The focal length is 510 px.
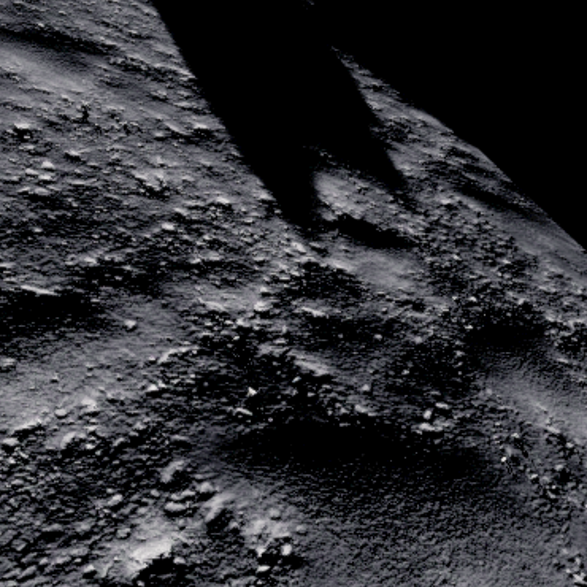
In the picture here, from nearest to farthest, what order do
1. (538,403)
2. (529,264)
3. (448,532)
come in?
(448,532)
(538,403)
(529,264)

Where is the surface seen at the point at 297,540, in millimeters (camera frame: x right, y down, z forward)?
(15, 855, 1730)

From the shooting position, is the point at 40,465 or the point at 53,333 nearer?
the point at 40,465

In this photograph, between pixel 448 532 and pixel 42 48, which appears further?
pixel 42 48

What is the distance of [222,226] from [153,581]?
2015mm

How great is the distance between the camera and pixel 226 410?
6.68 ft

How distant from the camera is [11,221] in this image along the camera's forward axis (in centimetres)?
242

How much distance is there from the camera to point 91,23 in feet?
15.8

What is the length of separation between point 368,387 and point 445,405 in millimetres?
444

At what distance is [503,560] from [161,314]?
1.77m

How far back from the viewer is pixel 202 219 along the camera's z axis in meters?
3.03

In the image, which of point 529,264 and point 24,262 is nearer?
point 24,262

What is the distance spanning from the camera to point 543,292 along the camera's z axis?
412cm

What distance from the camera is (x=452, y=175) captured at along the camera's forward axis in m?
5.49

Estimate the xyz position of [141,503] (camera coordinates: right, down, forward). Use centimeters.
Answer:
(-49, 68, 163)

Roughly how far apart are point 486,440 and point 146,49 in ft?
14.7

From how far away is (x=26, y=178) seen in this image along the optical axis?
8.89 feet

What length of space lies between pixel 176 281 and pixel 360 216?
180 cm

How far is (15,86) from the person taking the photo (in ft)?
11.2

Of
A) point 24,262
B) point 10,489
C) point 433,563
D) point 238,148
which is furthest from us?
point 238,148

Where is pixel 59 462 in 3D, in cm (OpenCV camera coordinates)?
(-75, 55, 163)

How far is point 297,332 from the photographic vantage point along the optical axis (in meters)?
2.57

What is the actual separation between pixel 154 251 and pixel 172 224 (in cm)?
30
